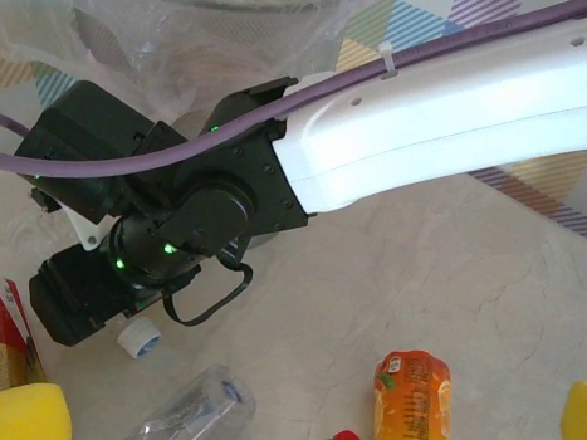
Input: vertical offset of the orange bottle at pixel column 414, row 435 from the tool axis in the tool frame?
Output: down by 22 cm
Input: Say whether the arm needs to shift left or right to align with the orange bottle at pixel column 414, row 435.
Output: right
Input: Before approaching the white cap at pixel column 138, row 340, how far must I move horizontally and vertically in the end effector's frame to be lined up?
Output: left by 15 cm, down by 20 cm
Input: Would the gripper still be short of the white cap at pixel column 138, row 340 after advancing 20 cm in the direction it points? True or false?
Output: true
